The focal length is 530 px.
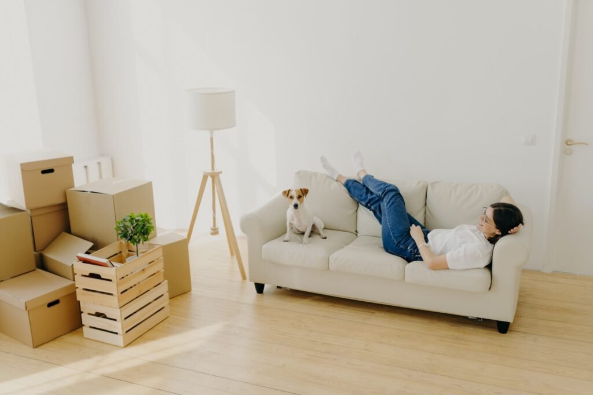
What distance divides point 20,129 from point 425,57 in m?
3.34

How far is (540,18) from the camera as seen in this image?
358cm

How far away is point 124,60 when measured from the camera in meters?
4.83

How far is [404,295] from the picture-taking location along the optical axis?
129 inches

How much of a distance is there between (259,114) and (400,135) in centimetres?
123

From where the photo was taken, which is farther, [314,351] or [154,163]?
[154,163]

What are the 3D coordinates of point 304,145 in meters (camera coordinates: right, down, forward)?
(0.07, -0.44, 4.44)

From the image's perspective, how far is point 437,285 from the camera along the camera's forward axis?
3.12 m

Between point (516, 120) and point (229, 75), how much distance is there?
7.70 ft

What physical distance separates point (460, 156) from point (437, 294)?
1.25 m

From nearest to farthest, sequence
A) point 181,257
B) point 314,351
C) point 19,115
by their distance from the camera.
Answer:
point 314,351, point 181,257, point 19,115

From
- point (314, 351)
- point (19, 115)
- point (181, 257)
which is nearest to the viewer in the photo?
point (314, 351)

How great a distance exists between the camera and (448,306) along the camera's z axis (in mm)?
3191

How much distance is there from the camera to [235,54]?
449 cm

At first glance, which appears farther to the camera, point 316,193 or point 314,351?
point 316,193

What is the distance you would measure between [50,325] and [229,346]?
1082 mm

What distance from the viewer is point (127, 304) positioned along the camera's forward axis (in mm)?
3082

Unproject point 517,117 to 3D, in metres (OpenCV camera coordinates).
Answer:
(1.58, -0.57, 3.77)

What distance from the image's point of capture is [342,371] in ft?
9.15

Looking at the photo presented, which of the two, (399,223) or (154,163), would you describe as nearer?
(399,223)

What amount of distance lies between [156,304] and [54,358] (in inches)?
25.0

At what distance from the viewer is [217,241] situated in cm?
475

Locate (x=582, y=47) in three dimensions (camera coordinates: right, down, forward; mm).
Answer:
(1932, -1014, 3553)
